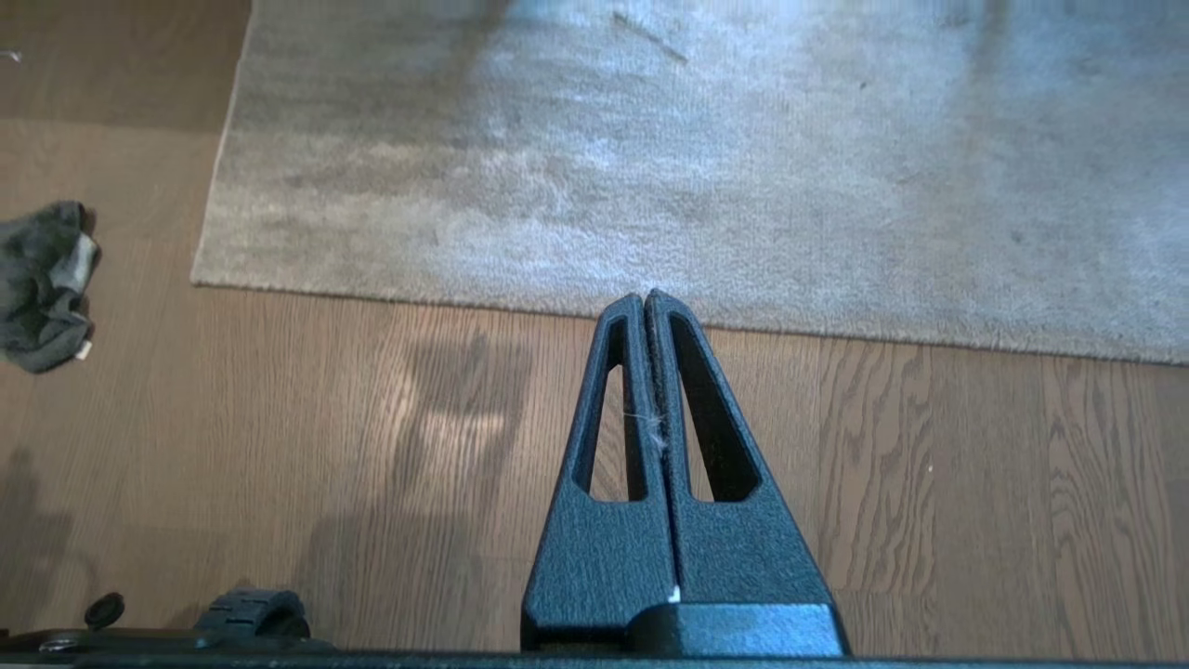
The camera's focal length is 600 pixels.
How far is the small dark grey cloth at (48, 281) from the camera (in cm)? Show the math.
True size ≈ 18.8 cm
Opposite edges: (48, 205), (48, 369)
Size in the image = 369 - 205 = 164 px
Depth = focal length * true size / size in the image = 600 * 18.8 / 164 = 68.8 cm
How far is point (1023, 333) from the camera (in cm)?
67.7
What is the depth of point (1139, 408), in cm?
67.1
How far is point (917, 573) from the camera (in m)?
0.62
